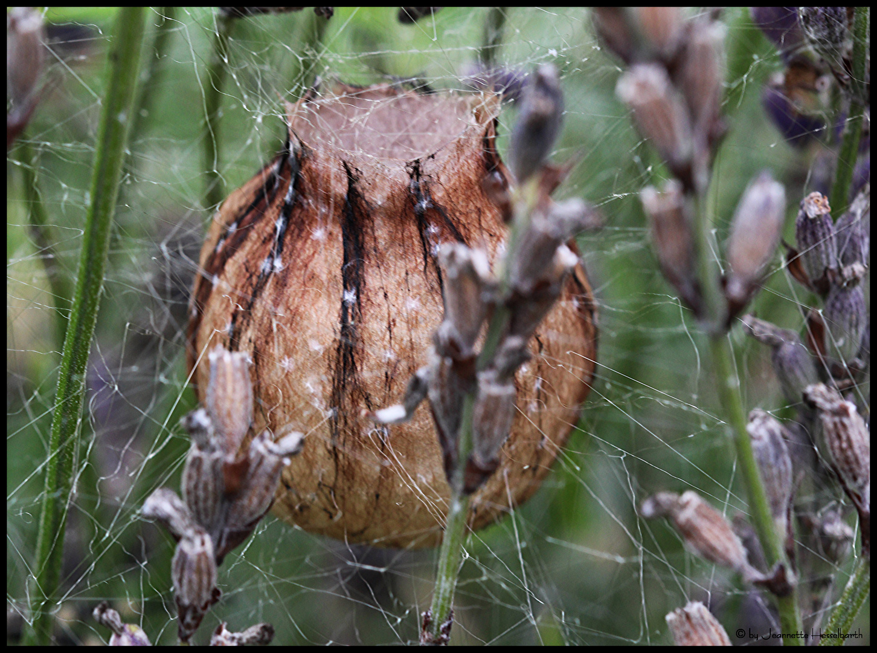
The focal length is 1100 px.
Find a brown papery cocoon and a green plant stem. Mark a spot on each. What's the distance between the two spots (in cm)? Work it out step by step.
Brown papery cocoon: pixel (375, 310), depth ≈ 6.0 cm
Green plant stem: pixel (84, 314), depth ≈ 5.6 cm
Offset across the image ≈ 1.5 cm
Depth offset = 6.0 − 5.6 = 0.4 cm
Total distance = √(offset across the image² + depth offset²) = √(1.5² + 0.4²) = 1.6 cm
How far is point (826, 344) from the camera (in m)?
0.064
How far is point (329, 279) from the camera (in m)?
0.061
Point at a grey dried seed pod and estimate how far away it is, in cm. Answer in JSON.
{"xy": [752, 239], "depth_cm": 4.4}
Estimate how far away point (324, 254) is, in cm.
6.2
